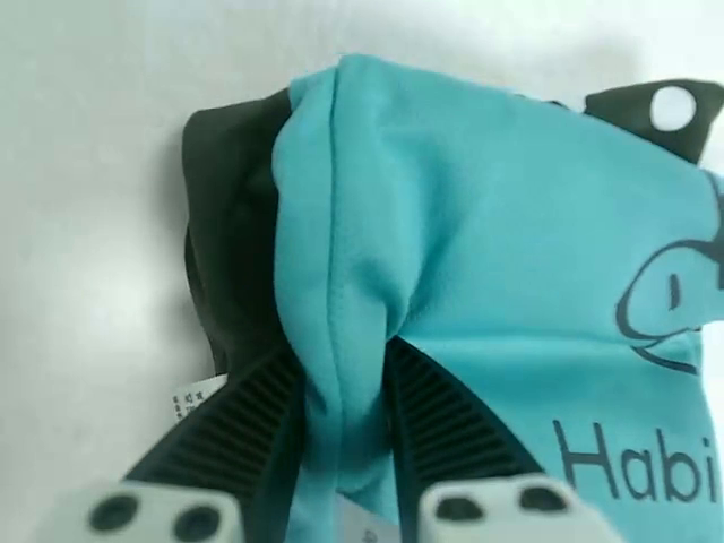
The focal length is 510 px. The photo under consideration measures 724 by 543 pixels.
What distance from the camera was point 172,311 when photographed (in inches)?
6.32

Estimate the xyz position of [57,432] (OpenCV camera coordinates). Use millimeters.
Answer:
(-103, 53, 167)

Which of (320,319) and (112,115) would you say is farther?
(112,115)

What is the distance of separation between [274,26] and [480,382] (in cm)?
11.4

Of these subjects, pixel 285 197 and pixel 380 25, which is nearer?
pixel 285 197

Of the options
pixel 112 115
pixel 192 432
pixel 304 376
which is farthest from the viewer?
pixel 112 115

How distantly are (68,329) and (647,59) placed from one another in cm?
19.7

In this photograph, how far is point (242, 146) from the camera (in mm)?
118

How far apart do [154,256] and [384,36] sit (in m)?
0.094

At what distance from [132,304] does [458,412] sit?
11.0cm

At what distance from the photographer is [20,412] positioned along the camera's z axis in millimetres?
164

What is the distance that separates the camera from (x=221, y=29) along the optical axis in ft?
0.469

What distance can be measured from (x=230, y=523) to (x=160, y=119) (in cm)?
11.7

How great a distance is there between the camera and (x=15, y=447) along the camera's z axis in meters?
0.167

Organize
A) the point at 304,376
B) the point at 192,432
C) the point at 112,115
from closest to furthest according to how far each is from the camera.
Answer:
the point at 192,432, the point at 304,376, the point at 112,115

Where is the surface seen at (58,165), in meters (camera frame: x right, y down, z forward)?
(-0.091, -0.031, 0.148)

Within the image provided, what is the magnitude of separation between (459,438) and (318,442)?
0.127ft

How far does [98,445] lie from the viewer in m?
0.169

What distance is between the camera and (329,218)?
0.107m

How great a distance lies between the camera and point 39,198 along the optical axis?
5.88 inches

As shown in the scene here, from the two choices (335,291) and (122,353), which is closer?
(335,291)

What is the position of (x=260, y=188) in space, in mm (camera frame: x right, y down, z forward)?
(-26, -19, 117)

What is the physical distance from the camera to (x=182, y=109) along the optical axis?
0.482 feet
